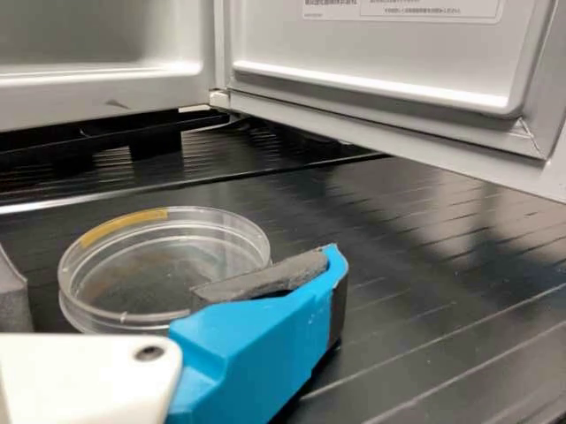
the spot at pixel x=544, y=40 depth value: 195 mm
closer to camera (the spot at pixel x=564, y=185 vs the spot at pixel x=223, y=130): the spot at pixel x=564, y=185
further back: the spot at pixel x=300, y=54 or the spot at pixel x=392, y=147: the spot at pixel x=300, y=54
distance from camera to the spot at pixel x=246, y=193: 310 mm
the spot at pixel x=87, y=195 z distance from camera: 294 mm
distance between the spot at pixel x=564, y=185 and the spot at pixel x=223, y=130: 364 mm
